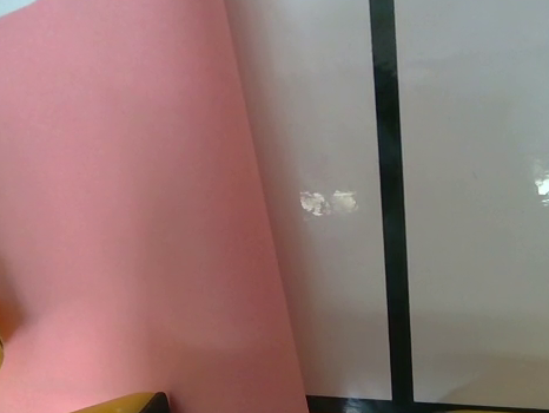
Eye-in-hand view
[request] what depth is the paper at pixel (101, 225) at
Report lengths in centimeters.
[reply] ~8.9 cm
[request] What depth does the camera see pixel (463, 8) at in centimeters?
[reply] ~6.5 cm
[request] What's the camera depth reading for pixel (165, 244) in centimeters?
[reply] ~8.5 cm
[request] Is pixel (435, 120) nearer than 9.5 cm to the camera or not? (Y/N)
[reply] Y
